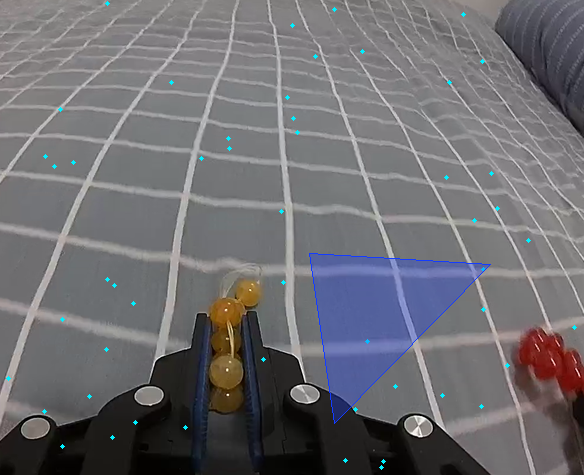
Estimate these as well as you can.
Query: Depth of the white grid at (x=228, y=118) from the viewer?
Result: About 229 millimeters.
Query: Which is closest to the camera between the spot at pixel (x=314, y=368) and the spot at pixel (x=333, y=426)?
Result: The spot at pixel (x=333, y=426).
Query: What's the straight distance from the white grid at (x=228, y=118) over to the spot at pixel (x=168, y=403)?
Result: About 196 millimeters.
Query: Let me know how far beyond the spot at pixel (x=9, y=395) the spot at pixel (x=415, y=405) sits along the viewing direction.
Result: About 37 millimeters.
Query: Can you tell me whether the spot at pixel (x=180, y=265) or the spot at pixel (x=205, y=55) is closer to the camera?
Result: The spot at pixel (x=180, y=265).
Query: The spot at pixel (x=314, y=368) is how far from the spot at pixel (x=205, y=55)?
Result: About 295 millimeters.
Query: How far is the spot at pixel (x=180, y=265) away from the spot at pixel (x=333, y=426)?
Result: About 95 millimeters.
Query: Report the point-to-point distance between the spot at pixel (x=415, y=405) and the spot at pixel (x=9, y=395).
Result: About 140 millimeters.
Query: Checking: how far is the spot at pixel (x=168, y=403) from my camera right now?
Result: About 69 millimeters.
